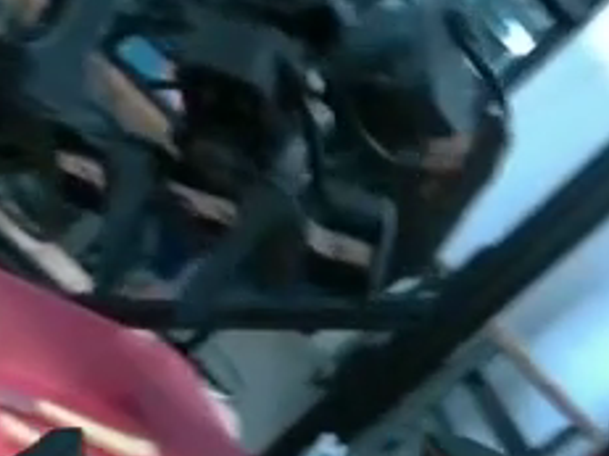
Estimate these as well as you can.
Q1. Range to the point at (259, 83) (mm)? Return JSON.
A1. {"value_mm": 400}

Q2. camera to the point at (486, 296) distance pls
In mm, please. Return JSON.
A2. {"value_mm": 662}

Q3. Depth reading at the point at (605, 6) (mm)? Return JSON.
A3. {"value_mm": 4985}

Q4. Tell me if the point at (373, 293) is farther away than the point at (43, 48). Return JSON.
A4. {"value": false}

